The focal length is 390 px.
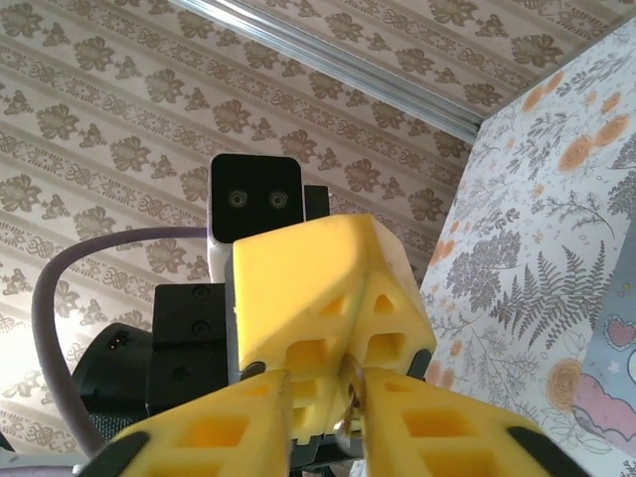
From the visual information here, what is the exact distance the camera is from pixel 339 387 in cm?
9.8

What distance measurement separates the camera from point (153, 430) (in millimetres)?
65

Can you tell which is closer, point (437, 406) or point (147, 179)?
point (437, 406)

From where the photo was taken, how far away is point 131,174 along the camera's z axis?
2.303 ft

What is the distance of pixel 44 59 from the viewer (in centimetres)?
70.2

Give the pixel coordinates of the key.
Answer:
(351, 403)

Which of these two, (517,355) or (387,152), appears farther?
(387,152)

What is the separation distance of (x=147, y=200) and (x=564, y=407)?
2.220 ft

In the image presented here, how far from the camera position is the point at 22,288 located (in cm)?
66.8

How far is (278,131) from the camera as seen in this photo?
738 mm

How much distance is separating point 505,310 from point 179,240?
0.544m

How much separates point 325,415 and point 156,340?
0.223 ft

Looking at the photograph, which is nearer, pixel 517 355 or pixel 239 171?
pixel 239 171

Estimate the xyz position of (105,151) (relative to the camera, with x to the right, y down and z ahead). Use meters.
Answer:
(-0.391, -0.158, 0.700)

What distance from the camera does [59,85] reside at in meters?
0.701

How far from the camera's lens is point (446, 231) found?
64.8cm

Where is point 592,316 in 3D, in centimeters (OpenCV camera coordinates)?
(21.1, 6.1, 29.7)
